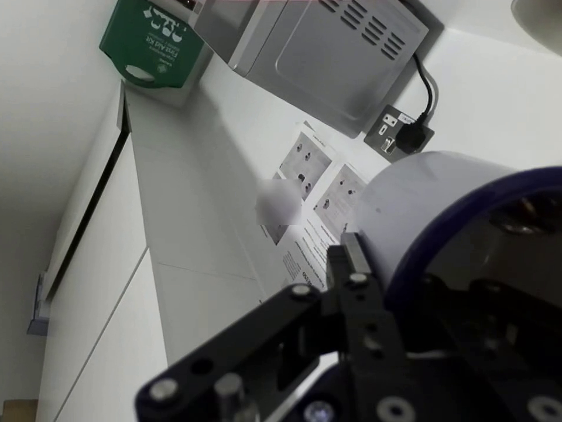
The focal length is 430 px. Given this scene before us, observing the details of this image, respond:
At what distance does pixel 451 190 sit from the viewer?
4.94 inches

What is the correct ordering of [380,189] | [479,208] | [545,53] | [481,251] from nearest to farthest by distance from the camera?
[479,208] → [380,189] → [481,251] → [545,53]

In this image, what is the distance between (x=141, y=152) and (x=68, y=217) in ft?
1.70

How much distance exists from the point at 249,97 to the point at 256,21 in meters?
0.53

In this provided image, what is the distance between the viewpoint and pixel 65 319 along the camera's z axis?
1096 millimetres

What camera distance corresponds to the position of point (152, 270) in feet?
2.31

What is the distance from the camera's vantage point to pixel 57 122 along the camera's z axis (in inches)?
54.59

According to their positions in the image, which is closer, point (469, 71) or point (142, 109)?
point (469, 71)

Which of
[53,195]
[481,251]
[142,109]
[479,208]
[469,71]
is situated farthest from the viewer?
[53,195]

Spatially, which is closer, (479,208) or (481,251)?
(479,208)

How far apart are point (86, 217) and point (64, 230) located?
7.49 inches

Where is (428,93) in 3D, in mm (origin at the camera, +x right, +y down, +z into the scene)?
(231, -184, 658)

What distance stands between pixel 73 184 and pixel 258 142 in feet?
2.71

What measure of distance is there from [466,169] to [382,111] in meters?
0.62

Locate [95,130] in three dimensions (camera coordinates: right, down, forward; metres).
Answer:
(-0.622, -0.270, 1.439)

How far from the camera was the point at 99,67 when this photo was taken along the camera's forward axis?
1354 mm

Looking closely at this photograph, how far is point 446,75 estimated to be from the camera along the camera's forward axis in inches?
25.34

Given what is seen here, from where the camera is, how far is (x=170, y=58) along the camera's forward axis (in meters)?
1.38

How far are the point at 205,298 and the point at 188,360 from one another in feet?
2.09

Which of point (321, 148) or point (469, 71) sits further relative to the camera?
point (321, 148)

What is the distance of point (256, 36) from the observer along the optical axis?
23.39 inches

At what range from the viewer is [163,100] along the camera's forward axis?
1439 mm

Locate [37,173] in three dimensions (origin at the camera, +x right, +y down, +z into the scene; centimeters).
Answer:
(-81.3, -12.6, 144.2)
